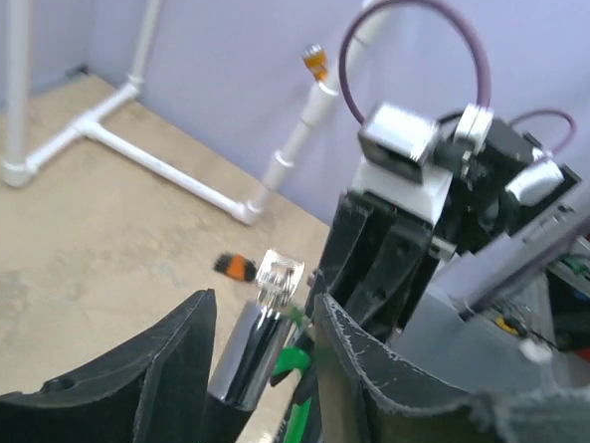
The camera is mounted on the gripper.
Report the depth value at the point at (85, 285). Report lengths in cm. About 62.3 cm.
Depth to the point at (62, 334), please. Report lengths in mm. About 562 mm.
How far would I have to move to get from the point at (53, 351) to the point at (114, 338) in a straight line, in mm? About 78 mm.
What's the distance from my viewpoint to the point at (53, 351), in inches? About 21.4 in.
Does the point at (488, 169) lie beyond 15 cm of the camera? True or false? True.
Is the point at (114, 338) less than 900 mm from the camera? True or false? True.
